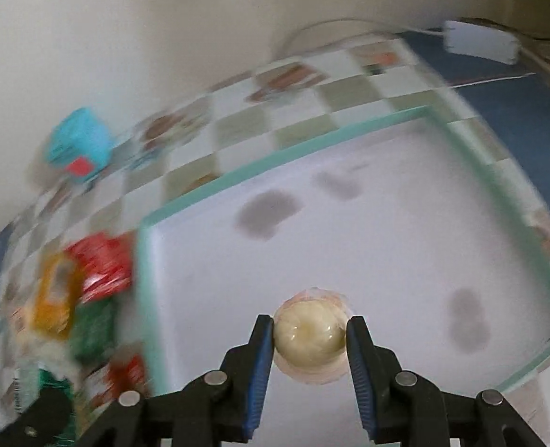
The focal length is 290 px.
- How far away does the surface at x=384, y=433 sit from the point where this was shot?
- ~5.6 cm
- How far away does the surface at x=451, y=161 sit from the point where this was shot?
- ~22.4 cm
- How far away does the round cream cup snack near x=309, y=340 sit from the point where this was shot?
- ~10.6 cm
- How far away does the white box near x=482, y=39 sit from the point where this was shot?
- ~28.2 cm
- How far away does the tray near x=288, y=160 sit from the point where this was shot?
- ~25.0 cm
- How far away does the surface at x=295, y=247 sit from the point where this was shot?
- ~22.8 cm
